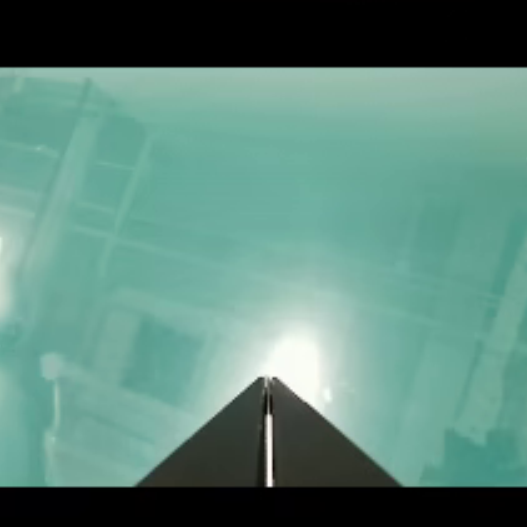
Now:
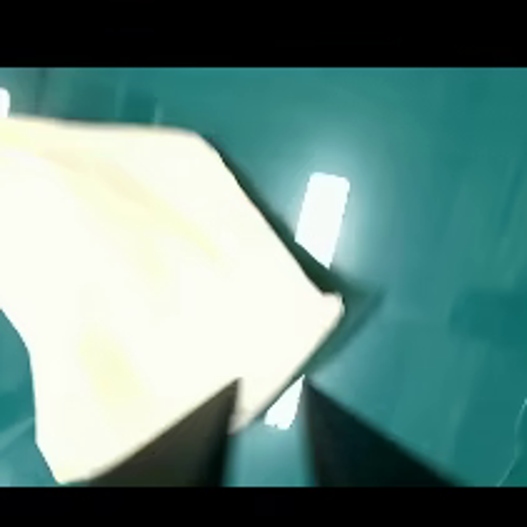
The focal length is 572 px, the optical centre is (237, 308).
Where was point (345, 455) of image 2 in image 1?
on the gripper
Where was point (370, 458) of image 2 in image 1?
on the gripper
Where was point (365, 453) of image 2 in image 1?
on the gripper
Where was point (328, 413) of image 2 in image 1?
on the gripper
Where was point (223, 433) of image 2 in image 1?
on the gripper
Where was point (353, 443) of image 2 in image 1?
on the gripper
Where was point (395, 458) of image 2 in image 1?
on the gripper
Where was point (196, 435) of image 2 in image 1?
on the gripper
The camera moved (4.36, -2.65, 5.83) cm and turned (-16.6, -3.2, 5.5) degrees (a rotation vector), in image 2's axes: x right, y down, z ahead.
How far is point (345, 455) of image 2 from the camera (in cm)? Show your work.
Match in image 1: it moves with the camera, so can't triangulate
Depth by eye ≈ 11.5 cm
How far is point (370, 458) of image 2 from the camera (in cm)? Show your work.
Match in image 1: it moves with the camera, so can't triangulate
Depth by eye ≈ 11.3 cm
